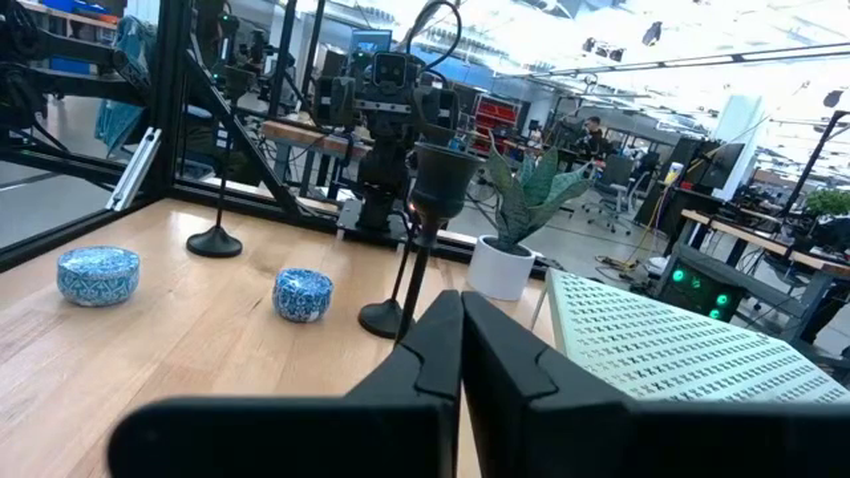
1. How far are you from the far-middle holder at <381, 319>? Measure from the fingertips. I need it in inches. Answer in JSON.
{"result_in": 15.7}
